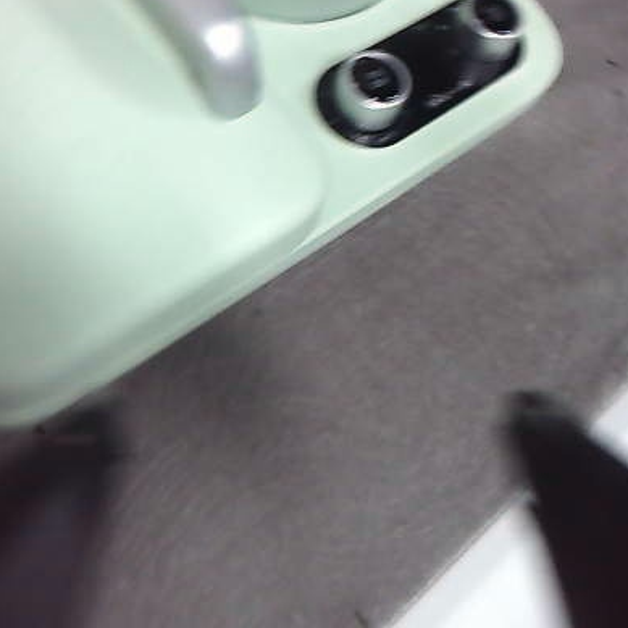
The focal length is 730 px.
Do you know how far the fingertips are from the wide mint-green base appliance at x=25, y=204, in millimetres? A rough figure will do. -> 180 mm from the fingertips.
